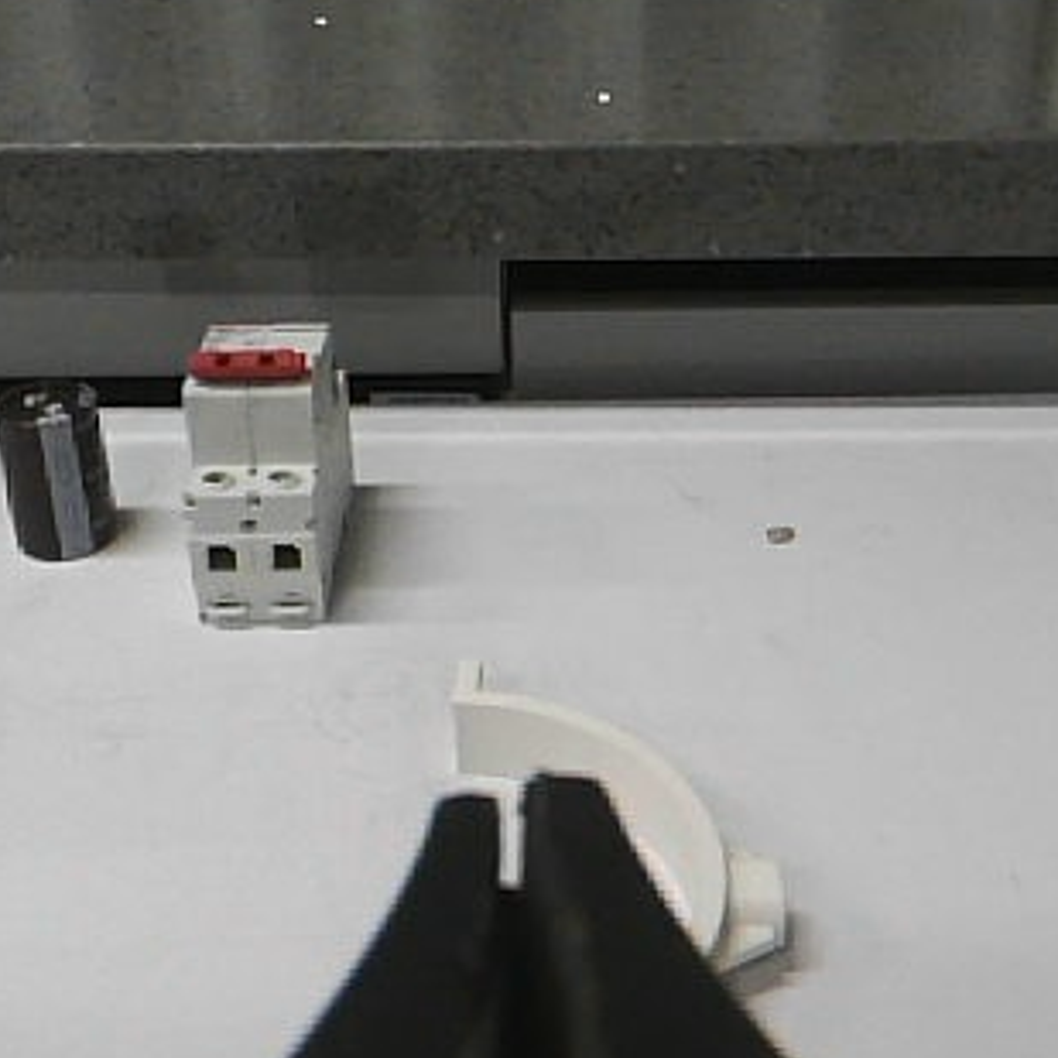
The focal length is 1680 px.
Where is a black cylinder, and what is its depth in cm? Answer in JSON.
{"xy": [53, 446], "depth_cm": 48.1}
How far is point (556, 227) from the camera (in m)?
0.541
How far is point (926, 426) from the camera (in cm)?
55.9
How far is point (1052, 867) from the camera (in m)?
0.375
